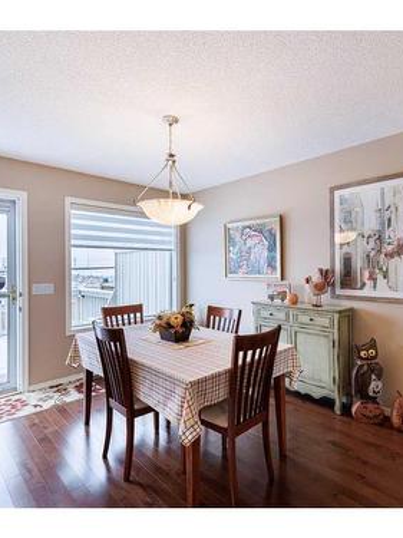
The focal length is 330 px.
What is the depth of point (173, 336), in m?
2.391
